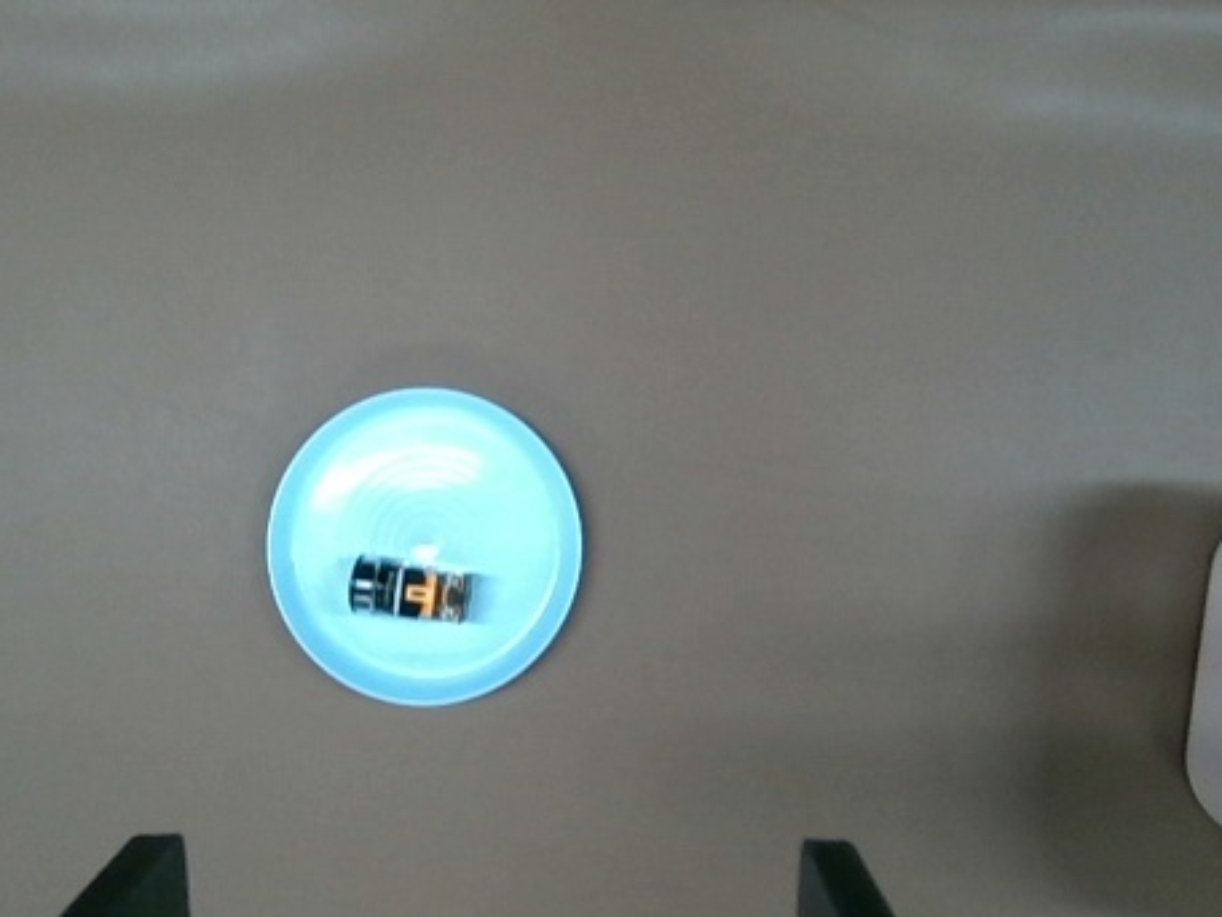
### Does the light blue plate @ [427, 478] measure wider than 24 cm across? Reply YES or NO.
NO

### What's the z-distance of the light blue plate @ [427, 478] from the camera in cm? Number only.
62.7

